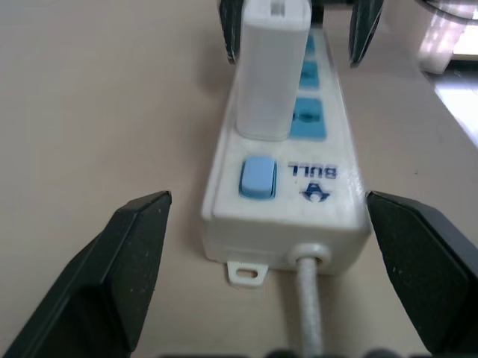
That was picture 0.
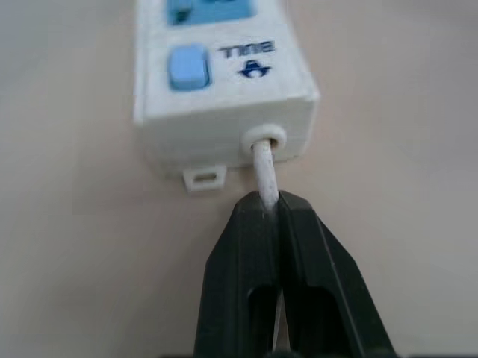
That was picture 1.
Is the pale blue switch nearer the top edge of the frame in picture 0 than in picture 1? no
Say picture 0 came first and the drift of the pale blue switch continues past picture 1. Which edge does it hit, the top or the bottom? the top
